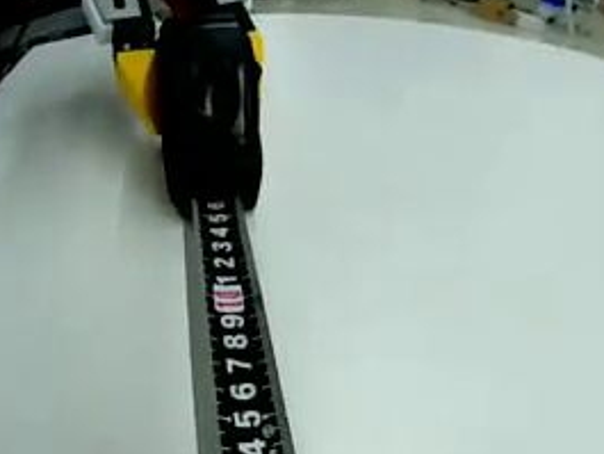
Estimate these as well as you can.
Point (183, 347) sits 6.4 in from the camera.
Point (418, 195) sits 9.5 in from the camera.
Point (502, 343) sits 6.8 in from the camera.
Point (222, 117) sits 8.6 in from the camera.
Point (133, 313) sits 6.8 in from the camera.
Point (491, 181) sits 10.1 in from the camera.
